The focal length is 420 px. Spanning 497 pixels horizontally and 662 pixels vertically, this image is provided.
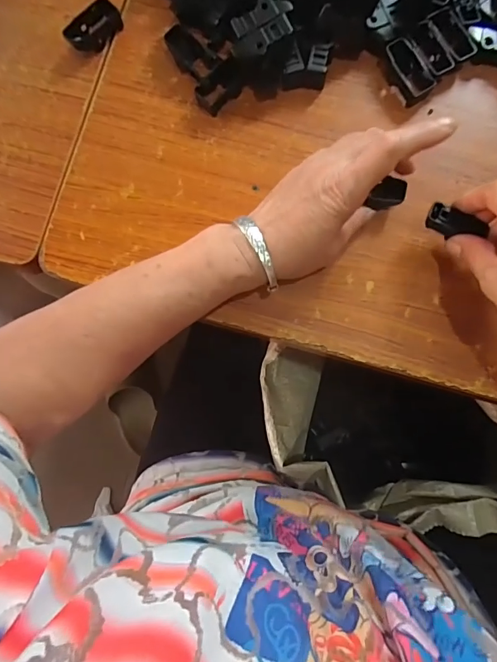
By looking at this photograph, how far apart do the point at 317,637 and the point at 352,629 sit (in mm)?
20

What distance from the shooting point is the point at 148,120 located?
0.374 meters

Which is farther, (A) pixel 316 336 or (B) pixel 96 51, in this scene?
(B) pixel 96 51

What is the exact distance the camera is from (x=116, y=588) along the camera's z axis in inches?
7.94

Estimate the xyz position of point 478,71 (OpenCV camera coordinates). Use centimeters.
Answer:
(20.5, -23.1, 37.2)

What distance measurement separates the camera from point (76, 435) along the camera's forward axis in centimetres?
84.7

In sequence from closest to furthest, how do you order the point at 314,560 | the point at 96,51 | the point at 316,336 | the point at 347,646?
the point at 347,646
the point at 314,560
the point at 316,336
the point at 96,51

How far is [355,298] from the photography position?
1.138 ft

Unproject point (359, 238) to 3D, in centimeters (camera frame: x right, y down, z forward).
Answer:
(9.5, -7.9, 35.4)

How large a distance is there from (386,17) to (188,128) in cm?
19.0

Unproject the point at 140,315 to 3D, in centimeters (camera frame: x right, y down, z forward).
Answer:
(-7.3, -1.0, 28.4)

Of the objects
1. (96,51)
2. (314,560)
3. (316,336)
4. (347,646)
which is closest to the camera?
(347,646)

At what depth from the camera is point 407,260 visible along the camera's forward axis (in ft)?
1.145

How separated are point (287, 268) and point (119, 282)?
120 mm

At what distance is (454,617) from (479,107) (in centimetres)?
39.8

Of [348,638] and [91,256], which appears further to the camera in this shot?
[91,256]

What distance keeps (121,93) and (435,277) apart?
0.317 m

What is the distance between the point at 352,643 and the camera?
21.5 centimetres

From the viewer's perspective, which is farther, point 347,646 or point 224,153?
point 224,153

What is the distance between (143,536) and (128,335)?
5.51 inches

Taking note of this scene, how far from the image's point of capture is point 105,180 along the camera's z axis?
1.214 feet

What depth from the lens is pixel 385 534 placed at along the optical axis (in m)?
0.415

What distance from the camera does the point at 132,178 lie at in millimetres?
368
